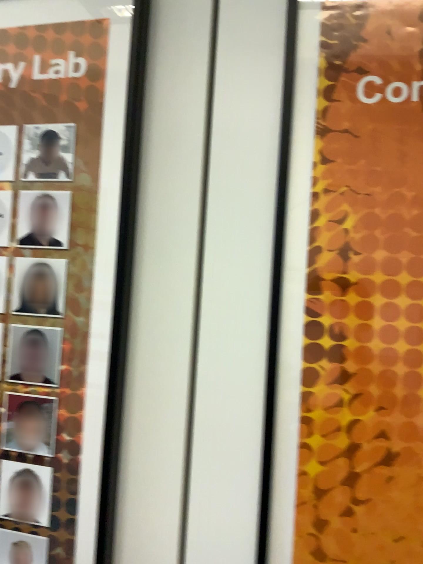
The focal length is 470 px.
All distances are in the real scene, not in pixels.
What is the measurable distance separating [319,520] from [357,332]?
21cm

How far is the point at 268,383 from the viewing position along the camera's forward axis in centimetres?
54

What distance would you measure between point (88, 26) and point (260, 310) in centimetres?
44

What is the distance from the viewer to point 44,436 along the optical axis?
1.99 feet

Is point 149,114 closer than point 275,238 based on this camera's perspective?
No

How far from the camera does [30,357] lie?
2.04 feet

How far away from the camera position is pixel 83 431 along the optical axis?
23.1 inches

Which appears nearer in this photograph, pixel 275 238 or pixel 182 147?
pixel 275 238

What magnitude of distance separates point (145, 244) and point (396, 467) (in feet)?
1.28

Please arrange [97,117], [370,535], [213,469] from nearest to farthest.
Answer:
[370,535] → [213,469] → [97,117]

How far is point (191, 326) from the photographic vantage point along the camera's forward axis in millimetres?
584

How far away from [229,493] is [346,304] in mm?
265

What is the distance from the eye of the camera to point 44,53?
2.09 feet

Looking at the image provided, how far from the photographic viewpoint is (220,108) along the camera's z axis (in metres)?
0.60

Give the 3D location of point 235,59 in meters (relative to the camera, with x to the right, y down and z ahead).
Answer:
(0.03, -0.27, 0.59)

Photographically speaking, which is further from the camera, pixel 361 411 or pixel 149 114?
pixel 149 114

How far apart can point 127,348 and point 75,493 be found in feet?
0.63

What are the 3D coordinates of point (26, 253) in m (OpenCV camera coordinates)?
(-0.25, -0.03, 0.64)

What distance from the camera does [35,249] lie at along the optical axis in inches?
25.1

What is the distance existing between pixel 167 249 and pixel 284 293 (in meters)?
0.16

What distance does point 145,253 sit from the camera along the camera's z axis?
61 centimetres

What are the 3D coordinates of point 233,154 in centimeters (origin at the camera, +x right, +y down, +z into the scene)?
(3, -15, 59)

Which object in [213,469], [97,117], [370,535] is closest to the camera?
[370,535]
